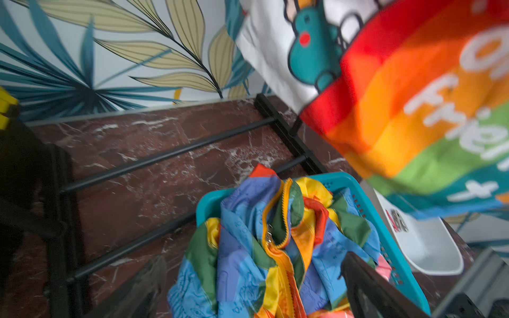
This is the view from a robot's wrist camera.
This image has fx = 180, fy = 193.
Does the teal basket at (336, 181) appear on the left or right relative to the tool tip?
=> right
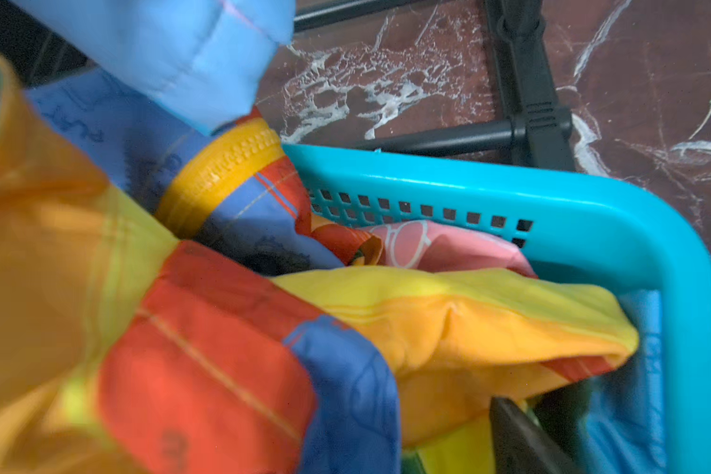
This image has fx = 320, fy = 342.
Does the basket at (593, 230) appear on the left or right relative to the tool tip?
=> right
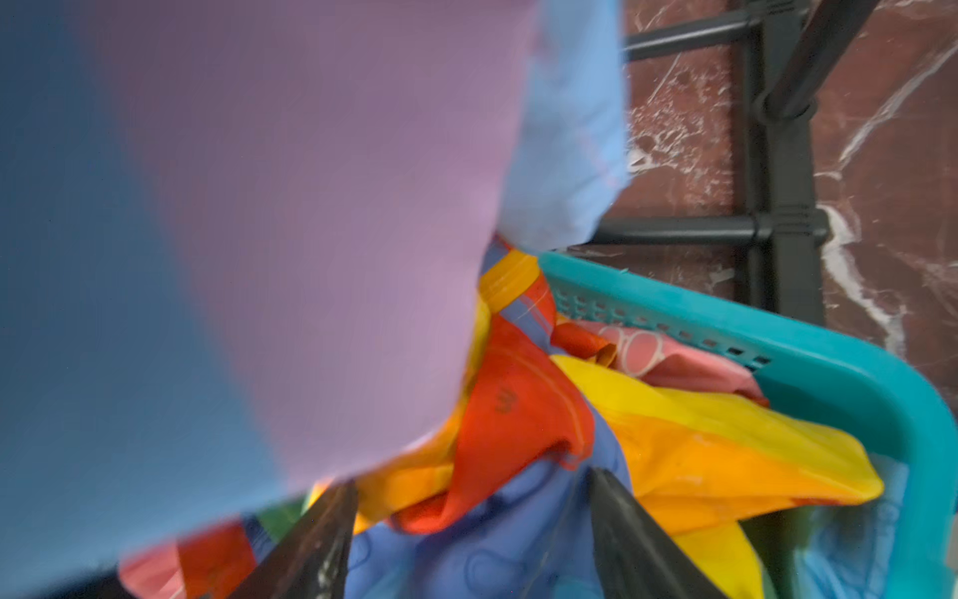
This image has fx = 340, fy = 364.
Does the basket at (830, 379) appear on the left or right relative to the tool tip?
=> right
